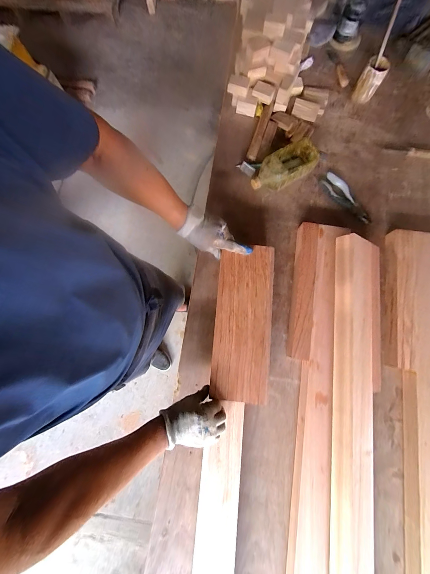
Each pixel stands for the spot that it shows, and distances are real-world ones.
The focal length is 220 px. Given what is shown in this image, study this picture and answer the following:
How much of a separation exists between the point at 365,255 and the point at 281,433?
0.500 m

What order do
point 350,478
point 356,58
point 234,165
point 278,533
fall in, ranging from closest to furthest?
1. point 350,478
2. point 278,533
3. point 234,165
4. point 356,58

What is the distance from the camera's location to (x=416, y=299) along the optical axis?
0.579 metres

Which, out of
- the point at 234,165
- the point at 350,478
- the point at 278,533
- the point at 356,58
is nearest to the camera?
the point at 350,478

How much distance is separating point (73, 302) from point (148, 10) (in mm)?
2679

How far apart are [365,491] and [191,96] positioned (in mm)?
2325

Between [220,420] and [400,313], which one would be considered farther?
[400,313]

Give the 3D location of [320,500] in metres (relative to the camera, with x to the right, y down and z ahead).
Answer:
(0.242, 0.491, 0.504)

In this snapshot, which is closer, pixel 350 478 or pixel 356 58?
pixel 350 478

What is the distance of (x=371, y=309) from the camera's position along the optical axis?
1.838ft

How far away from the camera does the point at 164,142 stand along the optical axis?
1727 millimetres

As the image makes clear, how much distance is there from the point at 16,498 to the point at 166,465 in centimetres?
35.5

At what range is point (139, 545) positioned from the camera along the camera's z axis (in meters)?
1.113

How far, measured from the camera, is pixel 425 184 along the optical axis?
26.54 inches

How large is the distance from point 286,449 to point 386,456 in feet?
0.834

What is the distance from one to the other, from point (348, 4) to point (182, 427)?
1.340m

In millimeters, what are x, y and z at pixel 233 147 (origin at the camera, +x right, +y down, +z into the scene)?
(59, -455, 716)

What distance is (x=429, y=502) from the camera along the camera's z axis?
0.506 m

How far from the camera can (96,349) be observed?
0.910 ft

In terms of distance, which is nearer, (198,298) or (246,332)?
(246,332)

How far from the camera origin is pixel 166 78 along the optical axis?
67.79 inches

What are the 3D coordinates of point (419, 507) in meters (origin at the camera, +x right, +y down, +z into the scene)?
(0.477, 0.515, 0.512)

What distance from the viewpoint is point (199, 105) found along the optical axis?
1668 mm
